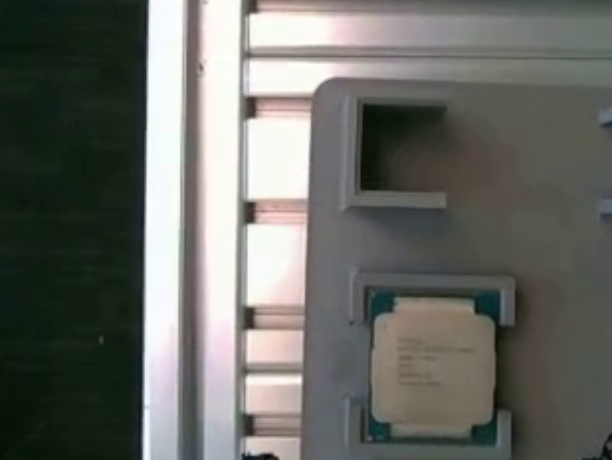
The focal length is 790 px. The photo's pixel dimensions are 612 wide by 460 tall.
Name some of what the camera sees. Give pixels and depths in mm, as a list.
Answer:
- cpu [434, 363]: 275 mm

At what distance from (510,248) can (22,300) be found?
102.1 cm

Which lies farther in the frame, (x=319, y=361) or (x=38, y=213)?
(x=38, y=213)

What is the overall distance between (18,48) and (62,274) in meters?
0.336

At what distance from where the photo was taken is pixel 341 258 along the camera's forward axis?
29.2 cm

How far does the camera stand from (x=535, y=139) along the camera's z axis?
0.933 ft

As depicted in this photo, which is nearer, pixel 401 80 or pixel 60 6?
pixel 401 80

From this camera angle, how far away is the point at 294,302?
0.988 ft

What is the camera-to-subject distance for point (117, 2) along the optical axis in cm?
115.5

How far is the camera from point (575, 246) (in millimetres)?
285

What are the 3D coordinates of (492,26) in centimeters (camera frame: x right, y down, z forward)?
(7.1, -7.8, 29.1)

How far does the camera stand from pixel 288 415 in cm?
30.2

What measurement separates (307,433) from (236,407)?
0.097 ft

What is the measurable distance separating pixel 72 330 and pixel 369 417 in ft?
3.175

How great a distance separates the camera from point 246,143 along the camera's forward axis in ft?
0.988

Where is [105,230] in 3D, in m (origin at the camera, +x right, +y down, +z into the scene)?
(-0.286, 0.000, 1.170)

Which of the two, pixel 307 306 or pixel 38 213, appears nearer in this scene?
pixel 307 306

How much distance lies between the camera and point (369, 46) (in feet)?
0.971
